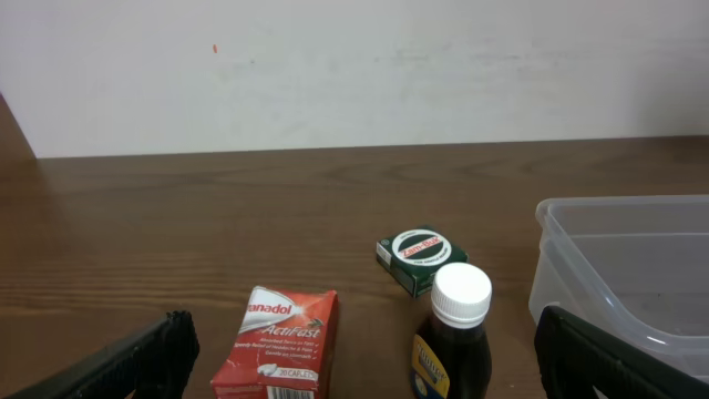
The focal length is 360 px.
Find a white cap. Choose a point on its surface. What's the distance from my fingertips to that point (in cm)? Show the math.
Where the fingertips would meet: pixel (353, 327), depth ≈ 9.5 cm
White cap: pixel (461, 293), depth ≈ 18.1 cm
Ahead = object depth - fingertip depth = 18.1 - 9.5 = 8.6 cm
Right of the fingertips ≈ 5.3 cm
Down from the fingertips ≈ 1.3 cm
Straight-line distance = √(ahead² + right² + down²) = √(8.6² + 5.3² + 1.3²) = 10.2 cm
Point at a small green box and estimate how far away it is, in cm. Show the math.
Location: (417, 251)
Edge pixels: (392, 274), (442, 236)
Apparent size = √((442 - 392)² + (274 - 236)²) = 63 px
Actual size ≈ 6.2 cm
Distance = focal length · actual size / apparent size = 360 · 6.2 / 63 = 35.4 cm
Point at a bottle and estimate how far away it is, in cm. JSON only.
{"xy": [451, 361], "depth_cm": 19.8}
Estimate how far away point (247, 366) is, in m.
0.233
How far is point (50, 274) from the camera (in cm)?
37.5
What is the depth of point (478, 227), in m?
0.415
